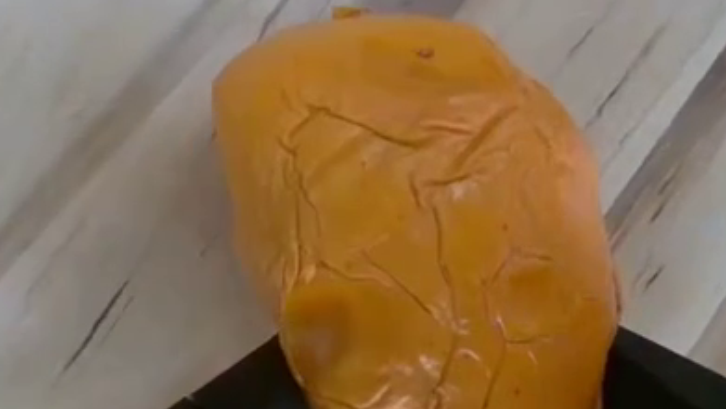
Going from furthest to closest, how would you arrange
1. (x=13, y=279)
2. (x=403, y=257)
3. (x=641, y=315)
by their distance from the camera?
(x=641, y=315) → (x=13, y=279) → (x=403, y=257)

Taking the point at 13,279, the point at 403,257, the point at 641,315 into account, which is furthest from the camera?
the point at 641,315

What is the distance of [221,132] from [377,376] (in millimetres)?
39

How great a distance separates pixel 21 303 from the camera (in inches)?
4.25

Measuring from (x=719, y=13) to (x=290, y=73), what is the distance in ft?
0.41

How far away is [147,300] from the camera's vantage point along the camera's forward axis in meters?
0.11

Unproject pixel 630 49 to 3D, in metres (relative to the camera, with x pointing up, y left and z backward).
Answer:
(0.037, -0.064, -0.141)

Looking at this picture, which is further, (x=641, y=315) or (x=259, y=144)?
(x=641, y=315)

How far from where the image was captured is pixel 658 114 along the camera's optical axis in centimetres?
14.4

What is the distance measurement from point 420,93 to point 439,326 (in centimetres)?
3.0

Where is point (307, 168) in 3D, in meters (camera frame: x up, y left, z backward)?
(0.004, 0.007, -0.077)

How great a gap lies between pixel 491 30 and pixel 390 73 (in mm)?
59

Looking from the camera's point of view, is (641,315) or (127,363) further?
(641,315)

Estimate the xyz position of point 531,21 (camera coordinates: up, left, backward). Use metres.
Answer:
(0.041, -0.038, -0.134)

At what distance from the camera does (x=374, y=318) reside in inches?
2.94

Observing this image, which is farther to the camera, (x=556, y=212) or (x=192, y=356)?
(x=192, y=356)

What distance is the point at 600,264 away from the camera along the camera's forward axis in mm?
85

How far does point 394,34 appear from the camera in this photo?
84 mm

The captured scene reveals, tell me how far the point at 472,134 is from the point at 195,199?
0.193ft

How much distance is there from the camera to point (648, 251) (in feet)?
0.47

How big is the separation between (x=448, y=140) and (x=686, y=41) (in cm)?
10.1

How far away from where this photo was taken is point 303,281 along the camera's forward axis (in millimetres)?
75

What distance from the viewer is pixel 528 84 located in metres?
0.09
